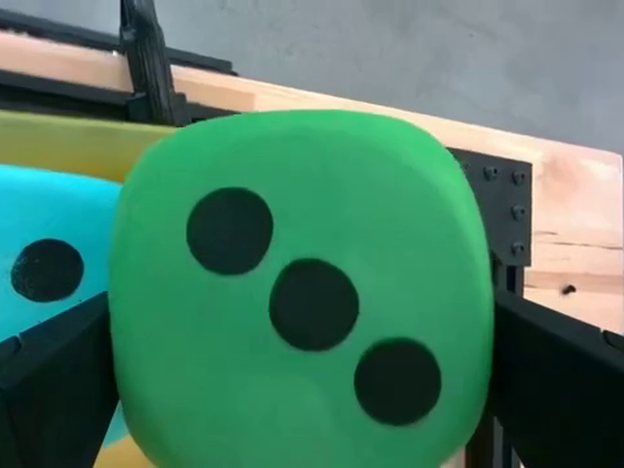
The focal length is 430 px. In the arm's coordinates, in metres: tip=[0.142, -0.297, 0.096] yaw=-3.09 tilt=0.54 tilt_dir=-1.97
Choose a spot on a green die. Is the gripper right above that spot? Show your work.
Green die: at (302, 324)
Spot straight below the gripper: (308, 305)
Gap right in the image ~ -0.011 m
Gap up in the image ~ -0.002 m
Image right, in the arm's axes = (cos(yaw), sin(yaw)) = (cos(-3.09), sin(-3.09)) = (-0.999, -0.052)
Image up, in the arm's axes = (-sin(yaw), cos(yaw)) = (0.052, -0.999)
Move = gap right * image right + gap up * image up = -0.011 * (-0.999, -0.052) + (-0.002) * (0.052, -0.999) = (0.011, 0.003) m
Target = tip + move = (0.142, -0.297) + (0.011, 0.003) = (0.153, -0.294) m
Length of the move = sqrt(0.011**2 + 0.003**2) = 0.011 m
Lined up (within 0.02 m)? 0.011 < 0.02, so yes
